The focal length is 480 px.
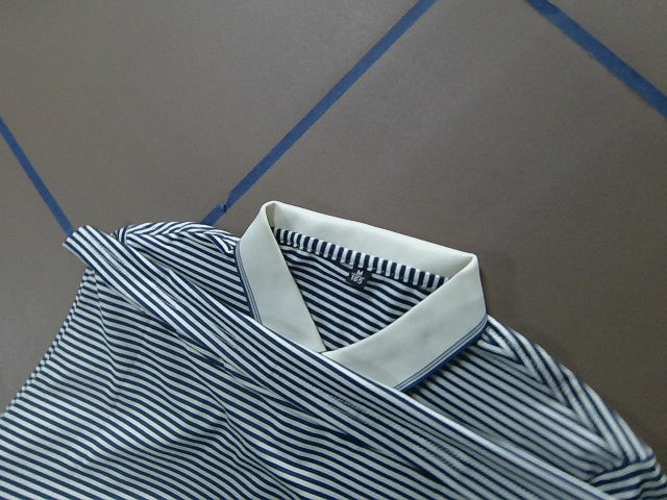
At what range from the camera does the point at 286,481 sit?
0.33m

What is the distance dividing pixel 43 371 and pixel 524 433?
388mm

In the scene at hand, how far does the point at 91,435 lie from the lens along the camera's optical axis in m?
0.39

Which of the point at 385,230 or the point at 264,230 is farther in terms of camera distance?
the point at 264,230

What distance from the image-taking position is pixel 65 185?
44.3 centimetres

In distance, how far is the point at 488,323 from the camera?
1.019 feet

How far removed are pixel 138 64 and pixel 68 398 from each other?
0.30 meters

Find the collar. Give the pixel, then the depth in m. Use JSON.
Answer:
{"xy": [366, 324], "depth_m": 0.337}

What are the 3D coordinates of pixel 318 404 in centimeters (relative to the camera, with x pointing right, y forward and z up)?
(-1.1, 32.3, -10.5)

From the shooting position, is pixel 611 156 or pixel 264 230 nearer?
pixel 611 156

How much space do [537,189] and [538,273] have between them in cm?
5.6

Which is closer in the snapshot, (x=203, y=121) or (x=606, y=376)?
(x=606, y=376)

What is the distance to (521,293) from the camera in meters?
0.31

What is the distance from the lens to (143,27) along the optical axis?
434 mm

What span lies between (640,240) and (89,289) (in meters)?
0.41

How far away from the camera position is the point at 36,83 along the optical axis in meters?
0.47

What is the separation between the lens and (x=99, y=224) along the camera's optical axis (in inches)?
16.75

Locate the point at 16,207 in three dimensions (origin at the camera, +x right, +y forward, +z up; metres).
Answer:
(-0.305, 0.459, 0.039)
